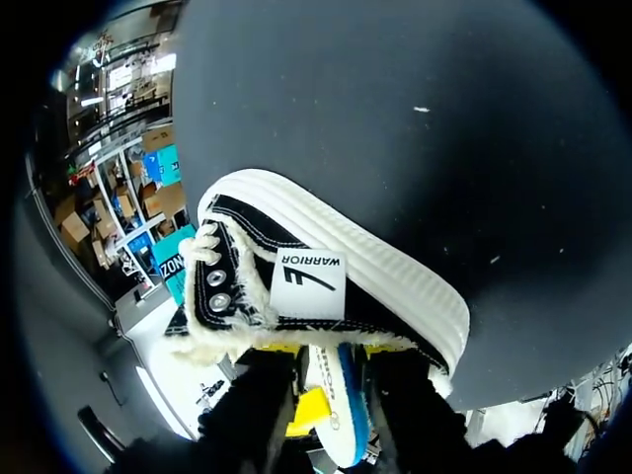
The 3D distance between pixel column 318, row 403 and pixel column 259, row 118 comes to 201 mm.
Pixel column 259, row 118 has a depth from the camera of 129 mm.
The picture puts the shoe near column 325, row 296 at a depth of 91 mm.
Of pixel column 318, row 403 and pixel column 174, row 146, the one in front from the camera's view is pixel column 318, row 403.
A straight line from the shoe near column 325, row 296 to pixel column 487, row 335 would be 105 mm long.
